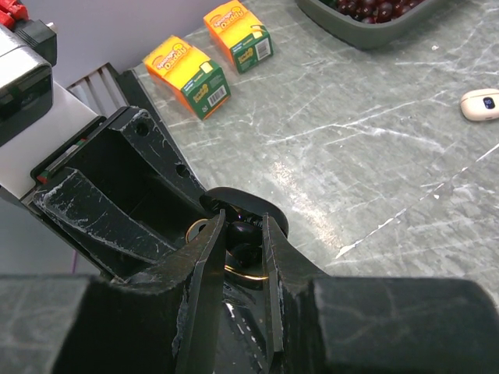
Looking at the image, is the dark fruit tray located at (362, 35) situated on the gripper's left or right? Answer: right
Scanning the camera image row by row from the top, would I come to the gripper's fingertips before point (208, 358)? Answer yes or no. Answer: yes
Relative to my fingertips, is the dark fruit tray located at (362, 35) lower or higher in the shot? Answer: higher
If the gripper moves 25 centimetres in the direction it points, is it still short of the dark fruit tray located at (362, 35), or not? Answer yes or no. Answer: yes
